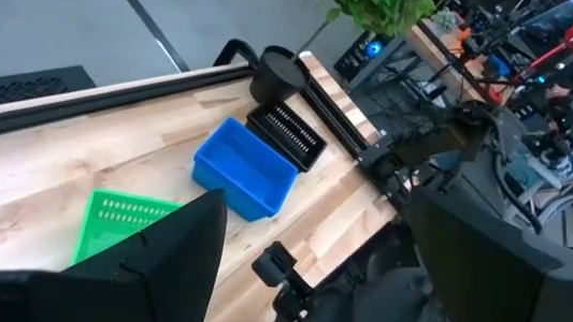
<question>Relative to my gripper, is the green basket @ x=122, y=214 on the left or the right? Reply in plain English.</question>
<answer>The green basket @ x=122, y=214 is positioned to the gripper's left.</answer>
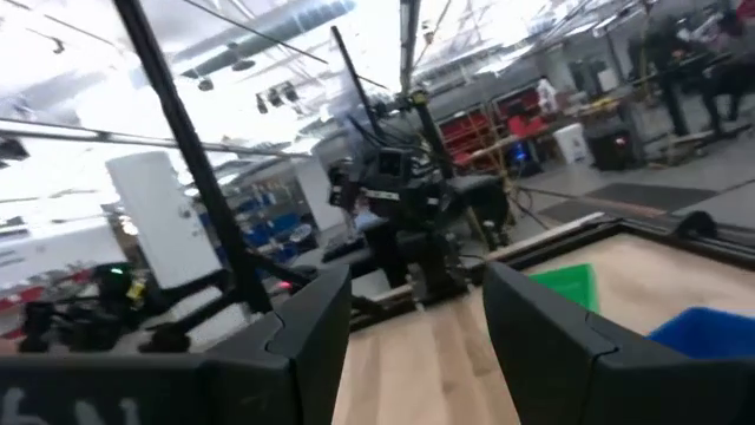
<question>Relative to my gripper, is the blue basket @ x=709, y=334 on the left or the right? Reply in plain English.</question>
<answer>The blue basket @ x=709, y=334 is positioned to the gripper's right.</answer>
